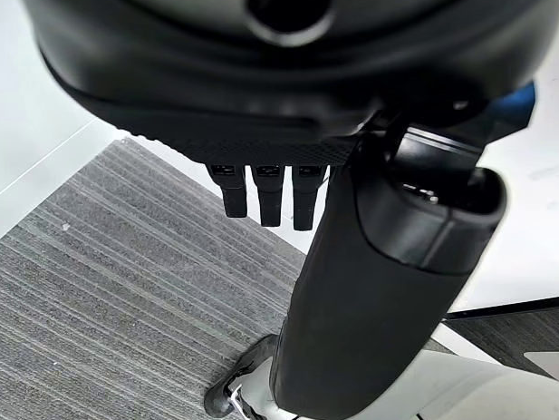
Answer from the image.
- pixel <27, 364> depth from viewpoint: 43.3 centimetres.
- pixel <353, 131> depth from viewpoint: 6.1 centimetres.
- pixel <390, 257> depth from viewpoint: 5.2 centimetres.
